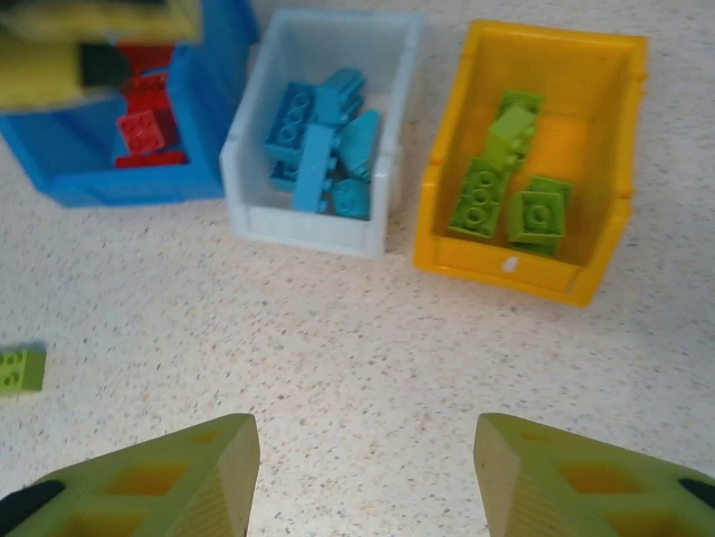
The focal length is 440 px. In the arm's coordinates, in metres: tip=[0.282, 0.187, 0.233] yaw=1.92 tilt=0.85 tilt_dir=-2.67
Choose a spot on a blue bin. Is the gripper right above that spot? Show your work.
Blue bin: at (106, 185)
Going straight down, the gripper lands at: (408, 445)
Error right in the image ≈ -0.225 m
Error up in the image ≈ 0.192 m
Image right, in the arm's axes = (cos(yaw), sin(yaw)) = (cos(1.92), sin(1.92)) = (-0.342, 0.940)
Image up, in the arm's axes = (-sin(yaw), cos(yaw)) = (-0.940, -0.342)
Move = error right × image right + error up × image up = -0.225 × (-0.342, 0.940) + 0.192 × (-0.940, -0.342) = (-0.104, -0.277) m
Goal = tip + move = (0.282, 0.187) + (-0.104, -0.277) = (0.178, -0.090) m
Distance to move = √((-0.104)² + (-0.277)²) = 0.296 m
Lined up (within 0.02 m)? 0.296 ≥ 0.02, so no
